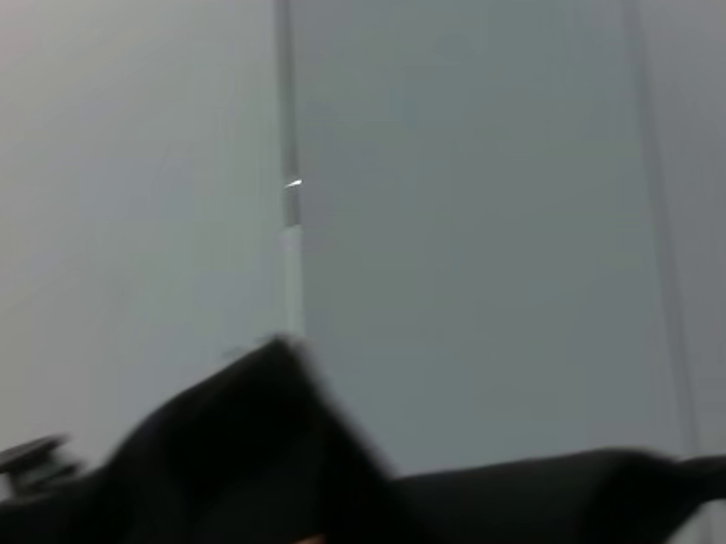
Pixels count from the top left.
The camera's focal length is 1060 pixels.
further back: the spot at pixel (199, 153) or the spot at pixel (544, 443): The spot at pixel (199, 153)
range to the spot at pixel (574, 255): 714 millimeters
the spot at pixel (369, 395) or the spot at pixel (562, 113) farther away: The spot at pixel (369, 395)
measured depth of the spot at pixel (647, 253): 670 millimeters
point-to-point distance the spot at pixel (707, 151)–the spot at pixel (647, 253): 74 millimeters
the spot at pixel (707, 151) camera range: 646 millimeters
